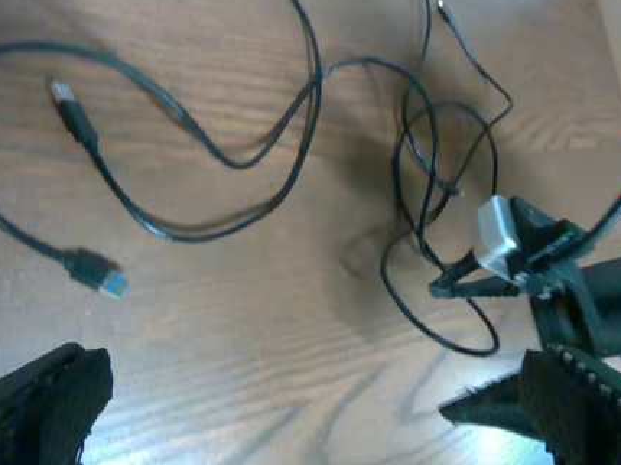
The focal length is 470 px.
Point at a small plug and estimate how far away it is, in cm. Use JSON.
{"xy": [93, 269], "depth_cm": 26.9}
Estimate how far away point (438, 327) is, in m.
0.448
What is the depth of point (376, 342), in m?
0.398
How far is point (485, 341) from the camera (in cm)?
48.8
